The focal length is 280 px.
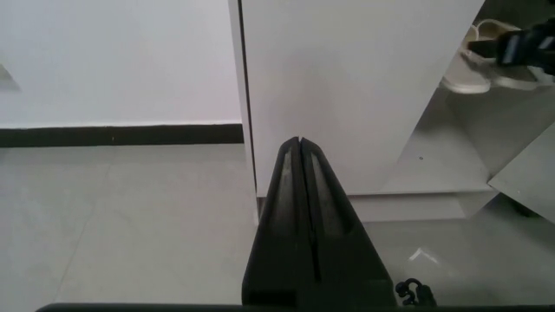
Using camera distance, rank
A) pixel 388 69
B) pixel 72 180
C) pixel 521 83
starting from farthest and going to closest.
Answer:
pixel 72 180 → pixel 521 83 → pixel 388 69

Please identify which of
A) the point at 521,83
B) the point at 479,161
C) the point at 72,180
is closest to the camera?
the point at 521,83

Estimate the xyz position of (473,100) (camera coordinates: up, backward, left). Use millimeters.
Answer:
(148, -684, -490)

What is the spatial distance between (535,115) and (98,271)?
0.969 metres

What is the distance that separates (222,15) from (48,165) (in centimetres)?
67.7

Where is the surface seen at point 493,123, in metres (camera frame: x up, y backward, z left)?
(0.083, -0.623, -0.491)

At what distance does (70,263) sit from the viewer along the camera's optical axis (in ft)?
2.168

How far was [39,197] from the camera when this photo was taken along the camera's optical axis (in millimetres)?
761

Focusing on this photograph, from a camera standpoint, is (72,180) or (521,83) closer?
(521,83)

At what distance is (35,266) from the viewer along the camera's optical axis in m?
0.657

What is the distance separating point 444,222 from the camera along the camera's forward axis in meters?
0.731

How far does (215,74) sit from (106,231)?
0.480m

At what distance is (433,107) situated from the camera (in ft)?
2.450

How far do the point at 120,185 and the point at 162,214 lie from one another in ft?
0.531

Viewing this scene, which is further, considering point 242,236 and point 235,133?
point 235,133

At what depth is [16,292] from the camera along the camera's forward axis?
625 millimetres

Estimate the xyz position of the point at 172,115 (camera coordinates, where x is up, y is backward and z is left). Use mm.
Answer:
(126, -797, 289)

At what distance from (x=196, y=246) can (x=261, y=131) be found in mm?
391

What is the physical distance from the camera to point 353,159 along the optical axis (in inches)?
20.07

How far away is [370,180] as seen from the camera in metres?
0.565

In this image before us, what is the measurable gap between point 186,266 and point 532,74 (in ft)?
2.526

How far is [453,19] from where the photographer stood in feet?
1.050
